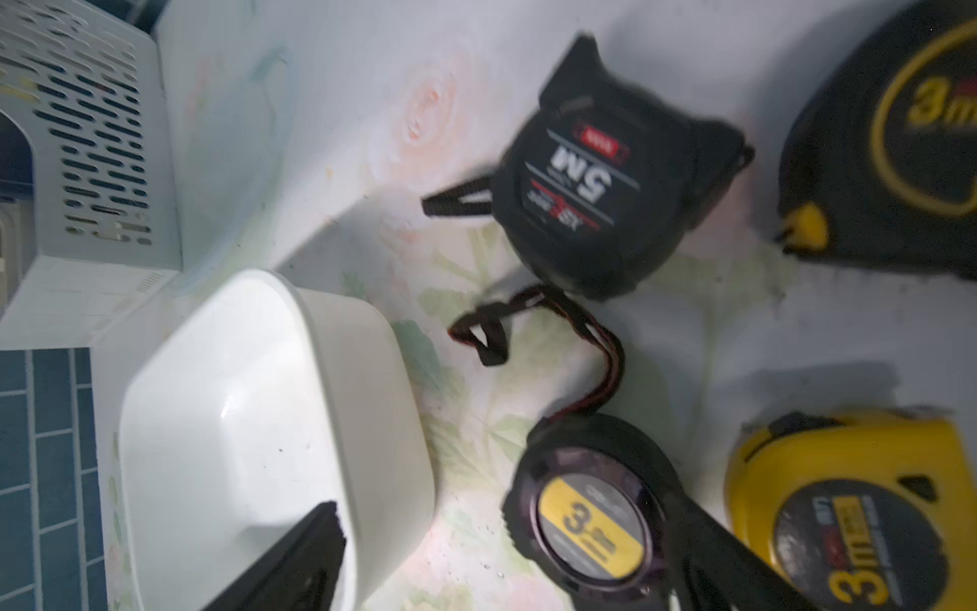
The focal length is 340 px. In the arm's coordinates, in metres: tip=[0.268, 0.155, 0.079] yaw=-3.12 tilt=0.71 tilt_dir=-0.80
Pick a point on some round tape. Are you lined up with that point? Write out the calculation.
Round tape: pixel (590, 523)
Going straight down, the gripper lands at: (531, 481)
Gap right in the image ~ 0.020 m
Gap up in the image ~ -0.008 m
Image right, in the arm's axes = (cos(yaw), sin(yaw)) = (cos(-3.12), sin(-3.12)) = (-1.000, -0.022)
Image up, in the arm's axes = (-sin(yaw), cos(yaw)) = (0.022, -1.000)
Move = gap right * image right + gap up * image up = 0.020 * (-1.000, -0.022) + (-0.008) * (0.022, -1.000) = (-0.020, 0.008) m
New position = tip + move = (0.268, 0.155) + (-0.020, 0.008) = (0.248, 0.163) m
Distance to move = sqrt((-0.020)**2 + 0.008**2) = 0.022 m
Lined up (within 0.02 m)? 0.022 >= 0.02, so no
